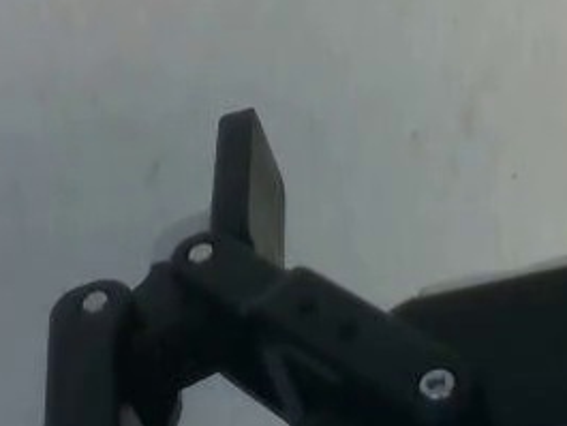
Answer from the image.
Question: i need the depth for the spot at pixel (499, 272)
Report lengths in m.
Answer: 0.417 metres

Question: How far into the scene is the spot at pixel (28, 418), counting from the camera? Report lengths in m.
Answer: 0.458 metres

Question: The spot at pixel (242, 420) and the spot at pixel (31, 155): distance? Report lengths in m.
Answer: 0.123 metres

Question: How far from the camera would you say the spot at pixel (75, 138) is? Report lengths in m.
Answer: 0.405 metres

